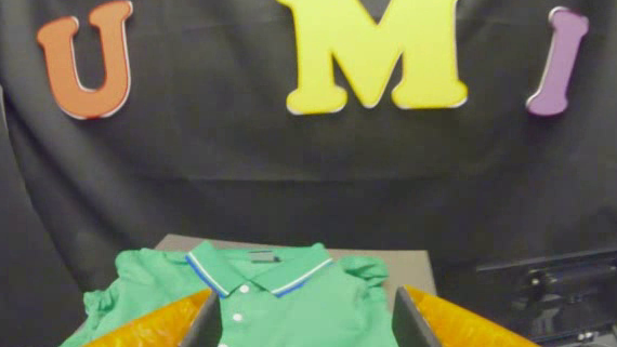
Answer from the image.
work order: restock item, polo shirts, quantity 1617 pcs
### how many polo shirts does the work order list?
1617 pcs

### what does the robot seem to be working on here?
handling or folding a shirt

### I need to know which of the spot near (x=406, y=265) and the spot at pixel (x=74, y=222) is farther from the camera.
It would be the spot at pixel (x=74, y=222).

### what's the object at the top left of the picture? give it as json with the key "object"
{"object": "letter u"}

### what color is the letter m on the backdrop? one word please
yellow

